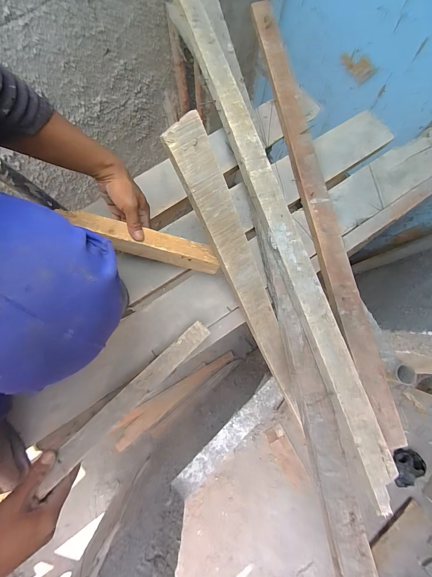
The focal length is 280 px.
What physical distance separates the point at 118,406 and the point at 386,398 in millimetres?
483

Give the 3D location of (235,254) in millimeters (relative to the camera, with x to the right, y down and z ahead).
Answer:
(31, -67, 474)

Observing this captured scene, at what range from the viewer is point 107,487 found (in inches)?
89.17

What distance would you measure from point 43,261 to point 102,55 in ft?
3.057

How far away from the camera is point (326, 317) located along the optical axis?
1.804 feet

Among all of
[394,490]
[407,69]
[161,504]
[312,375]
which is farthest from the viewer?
[394,490]

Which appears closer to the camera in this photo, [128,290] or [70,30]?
[128,290]

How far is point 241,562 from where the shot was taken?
2.260 metres

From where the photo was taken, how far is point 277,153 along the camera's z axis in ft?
2.336

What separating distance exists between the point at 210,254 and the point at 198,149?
7.75 inches

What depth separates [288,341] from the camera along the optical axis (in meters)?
0.583

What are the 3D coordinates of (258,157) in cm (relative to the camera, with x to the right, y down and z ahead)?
(8.7, -28.3, 55.7)

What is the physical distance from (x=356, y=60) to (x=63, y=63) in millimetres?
1020

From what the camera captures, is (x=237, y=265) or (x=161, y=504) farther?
(x=161, y=504)

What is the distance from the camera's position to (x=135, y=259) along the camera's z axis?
604 millimetres

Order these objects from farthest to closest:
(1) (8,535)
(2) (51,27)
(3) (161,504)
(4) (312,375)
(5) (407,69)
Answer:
1. (3) (161,504)
2. (5) (407,69)
3. (2) (51,27)
4. (4) (312,375)
5. (1) (8,535)

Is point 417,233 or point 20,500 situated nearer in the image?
point 20,500

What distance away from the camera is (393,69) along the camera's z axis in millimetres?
895

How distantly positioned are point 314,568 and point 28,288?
2769mm

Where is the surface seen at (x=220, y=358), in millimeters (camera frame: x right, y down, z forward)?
(23, 483, 2331)

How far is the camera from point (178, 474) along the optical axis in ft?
4.653

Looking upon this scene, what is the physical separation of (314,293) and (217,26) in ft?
2.281

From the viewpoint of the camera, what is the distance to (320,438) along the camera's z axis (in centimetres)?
57.0
